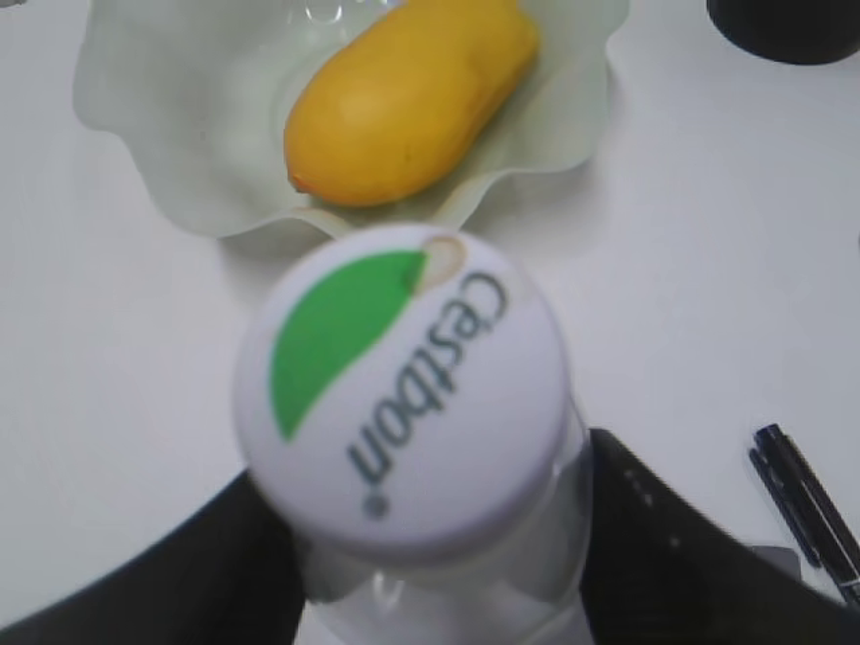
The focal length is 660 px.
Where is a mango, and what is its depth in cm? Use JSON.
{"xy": [411, 93], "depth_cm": 24.0}
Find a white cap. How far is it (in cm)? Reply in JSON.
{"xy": [403, 389], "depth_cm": 6.4}
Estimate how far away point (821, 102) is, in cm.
29.2
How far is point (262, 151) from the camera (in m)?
0.298
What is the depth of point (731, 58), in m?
0.306
